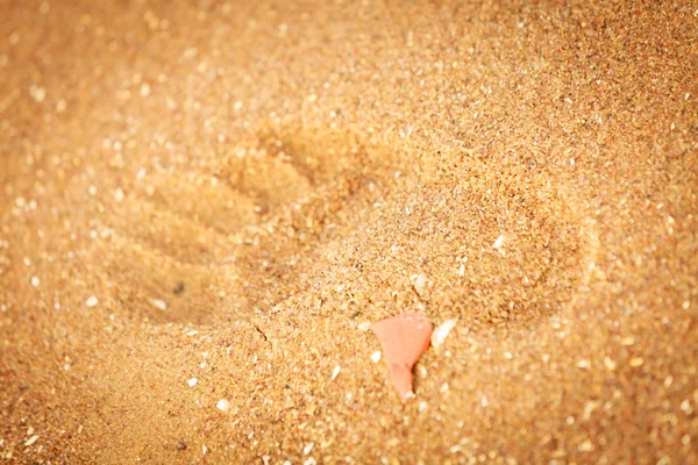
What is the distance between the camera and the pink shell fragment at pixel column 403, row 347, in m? 0.291
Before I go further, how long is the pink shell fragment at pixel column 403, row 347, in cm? 2.6
